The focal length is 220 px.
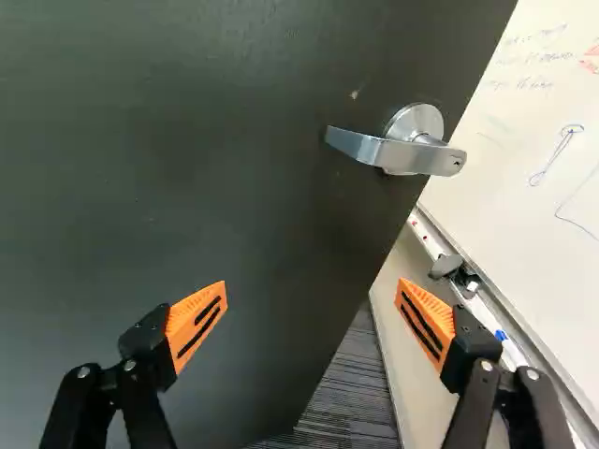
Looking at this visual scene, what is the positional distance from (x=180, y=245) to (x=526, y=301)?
0.648 m

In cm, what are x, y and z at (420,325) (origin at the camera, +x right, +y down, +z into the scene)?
(7.4, 5.9, 14.5)

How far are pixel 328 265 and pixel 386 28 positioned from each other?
25.8 cm

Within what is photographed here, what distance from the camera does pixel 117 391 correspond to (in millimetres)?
101

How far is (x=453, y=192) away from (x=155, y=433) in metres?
0.862

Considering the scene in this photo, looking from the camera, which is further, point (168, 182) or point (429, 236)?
point (429, 236)

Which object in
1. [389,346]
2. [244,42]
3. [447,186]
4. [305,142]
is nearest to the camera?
[244,42]

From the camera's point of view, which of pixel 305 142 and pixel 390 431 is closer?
pixel 305 142

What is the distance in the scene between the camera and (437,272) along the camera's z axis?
0.632m

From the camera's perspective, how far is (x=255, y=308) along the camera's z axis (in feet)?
1.061

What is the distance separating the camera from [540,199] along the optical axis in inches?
18.51

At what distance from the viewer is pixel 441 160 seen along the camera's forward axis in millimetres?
191

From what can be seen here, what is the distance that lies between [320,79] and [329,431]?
1071 millimetres

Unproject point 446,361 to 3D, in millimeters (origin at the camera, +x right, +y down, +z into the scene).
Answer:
(74, 68, 117)

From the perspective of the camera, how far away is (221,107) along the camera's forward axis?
0.177 meters

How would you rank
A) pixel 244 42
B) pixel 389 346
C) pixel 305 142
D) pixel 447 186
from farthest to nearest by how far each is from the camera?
1. pixel 389 346
2. pixel 447 186
3. pixel 305 142
4. pixel 244 42

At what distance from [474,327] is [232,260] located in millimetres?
227

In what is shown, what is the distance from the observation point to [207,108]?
17.4cm

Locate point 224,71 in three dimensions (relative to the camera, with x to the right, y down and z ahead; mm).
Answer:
(-62, -121, 165)

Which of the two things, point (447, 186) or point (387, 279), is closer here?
point (447, 186)

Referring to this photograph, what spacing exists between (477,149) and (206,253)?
796 millimetres

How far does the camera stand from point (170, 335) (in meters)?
0.115

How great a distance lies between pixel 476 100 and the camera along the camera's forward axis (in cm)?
69.5
